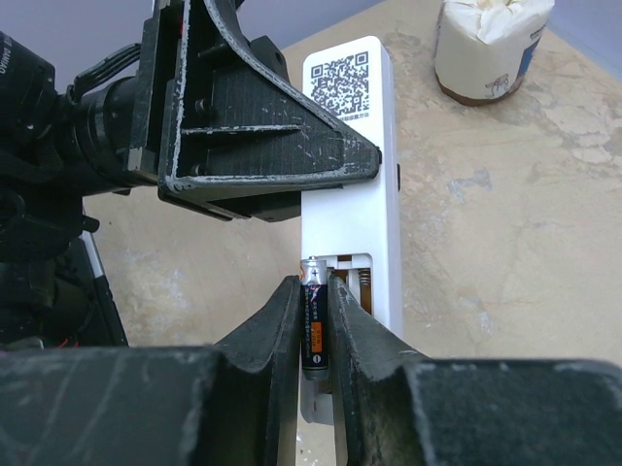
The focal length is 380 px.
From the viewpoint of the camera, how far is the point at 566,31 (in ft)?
1.81

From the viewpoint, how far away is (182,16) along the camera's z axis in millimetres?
173

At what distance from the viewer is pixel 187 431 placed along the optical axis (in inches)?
1.26

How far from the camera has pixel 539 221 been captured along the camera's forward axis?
43.2cm

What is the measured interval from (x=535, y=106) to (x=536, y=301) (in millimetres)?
268

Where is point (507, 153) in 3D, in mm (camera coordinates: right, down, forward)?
(236, -106, 473)

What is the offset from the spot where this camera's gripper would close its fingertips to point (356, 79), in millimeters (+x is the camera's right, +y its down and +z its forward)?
(16, -81, 0)

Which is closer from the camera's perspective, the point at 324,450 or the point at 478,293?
the point at 324,450

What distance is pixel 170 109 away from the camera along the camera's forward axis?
0.511ft

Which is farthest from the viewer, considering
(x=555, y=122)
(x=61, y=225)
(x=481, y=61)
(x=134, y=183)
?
(x=555, y=122)

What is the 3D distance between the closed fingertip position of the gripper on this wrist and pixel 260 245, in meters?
0.31

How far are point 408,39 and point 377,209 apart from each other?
536mm

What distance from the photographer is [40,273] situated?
0.34m

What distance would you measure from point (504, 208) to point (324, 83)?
0.36m

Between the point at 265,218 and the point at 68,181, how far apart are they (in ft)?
0.39

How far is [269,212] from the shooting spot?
0.18m

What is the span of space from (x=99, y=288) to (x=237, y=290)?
0.550ft

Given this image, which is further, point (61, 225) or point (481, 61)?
point (481, 61)

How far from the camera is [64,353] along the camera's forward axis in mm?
34

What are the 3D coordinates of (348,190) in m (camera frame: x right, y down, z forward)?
(0.011, -0.018, 0.143)

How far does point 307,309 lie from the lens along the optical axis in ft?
0.44

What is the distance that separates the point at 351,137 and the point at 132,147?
0.09m

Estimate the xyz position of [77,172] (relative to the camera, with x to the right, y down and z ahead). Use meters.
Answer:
(-0.132, -0.036, 0.207)

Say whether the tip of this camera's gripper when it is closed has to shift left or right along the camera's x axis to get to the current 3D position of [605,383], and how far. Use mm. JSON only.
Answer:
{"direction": "right", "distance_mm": 26}

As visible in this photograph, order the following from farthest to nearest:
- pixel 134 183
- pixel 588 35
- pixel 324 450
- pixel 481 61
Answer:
pixel 588 35 → pixel 481 61 → pixel 324 450 → pixel 134 183

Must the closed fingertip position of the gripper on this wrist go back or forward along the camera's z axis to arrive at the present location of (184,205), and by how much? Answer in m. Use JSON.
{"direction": "forward", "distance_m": 0.022}

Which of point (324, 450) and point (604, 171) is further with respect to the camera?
point (604, 171)
